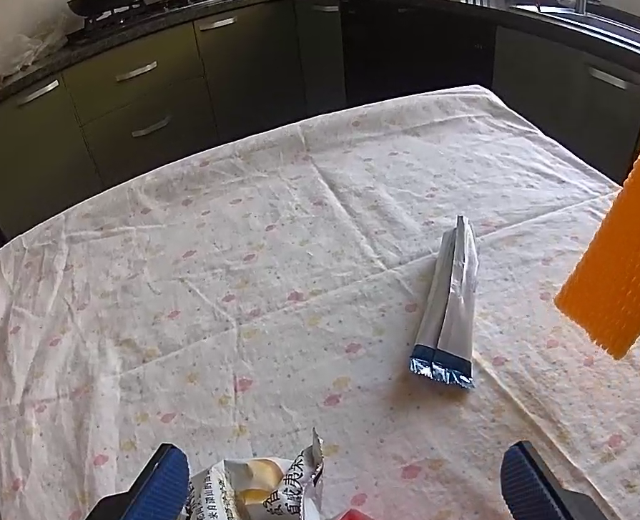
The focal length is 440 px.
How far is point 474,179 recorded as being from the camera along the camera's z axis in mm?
400

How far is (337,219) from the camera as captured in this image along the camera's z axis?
0.363m

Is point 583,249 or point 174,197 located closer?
point 583,249

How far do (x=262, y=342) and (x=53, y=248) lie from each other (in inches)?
9.55

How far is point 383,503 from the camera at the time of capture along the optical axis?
18.7 cm

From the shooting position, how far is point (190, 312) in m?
0.298

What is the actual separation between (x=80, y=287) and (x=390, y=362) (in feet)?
0.858

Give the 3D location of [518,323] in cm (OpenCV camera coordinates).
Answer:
(12.9, 3.8, 26.5)

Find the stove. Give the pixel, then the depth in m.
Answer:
(117, 21), 1.344 m

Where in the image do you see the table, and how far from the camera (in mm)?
(272, 237), 355 mm

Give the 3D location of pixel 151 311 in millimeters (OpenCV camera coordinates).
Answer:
(-123, 34, 304)

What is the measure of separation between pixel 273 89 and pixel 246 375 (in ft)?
5.152

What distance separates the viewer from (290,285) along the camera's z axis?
309 mm

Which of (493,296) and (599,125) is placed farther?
(599,125)

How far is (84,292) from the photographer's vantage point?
0.329 meters

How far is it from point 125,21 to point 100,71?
0.291m

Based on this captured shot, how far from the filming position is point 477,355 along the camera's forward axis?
24.9cm

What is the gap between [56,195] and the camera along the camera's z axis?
1.315m

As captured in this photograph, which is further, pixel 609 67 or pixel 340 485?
pixel 609 67
